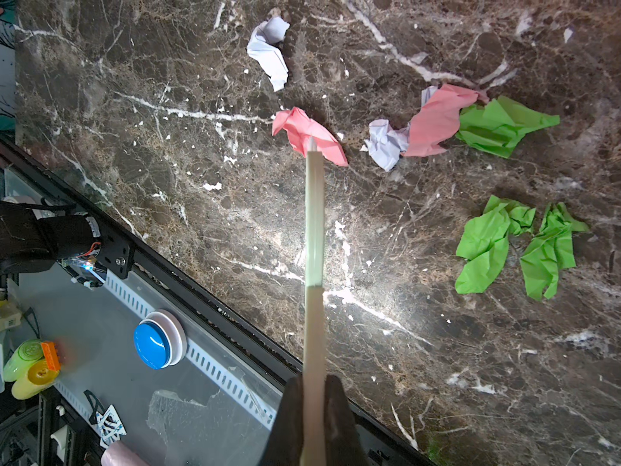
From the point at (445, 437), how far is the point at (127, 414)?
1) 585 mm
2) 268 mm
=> 1
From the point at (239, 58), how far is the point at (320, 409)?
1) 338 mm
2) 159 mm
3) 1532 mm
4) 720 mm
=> 1
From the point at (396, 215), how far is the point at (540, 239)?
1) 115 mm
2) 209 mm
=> 1
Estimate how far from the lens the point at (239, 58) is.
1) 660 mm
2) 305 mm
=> 2
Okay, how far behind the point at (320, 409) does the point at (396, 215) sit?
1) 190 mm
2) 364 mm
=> 1
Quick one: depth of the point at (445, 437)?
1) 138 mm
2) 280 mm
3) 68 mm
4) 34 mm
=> 2
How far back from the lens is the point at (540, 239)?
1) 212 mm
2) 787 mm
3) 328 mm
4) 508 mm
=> 1
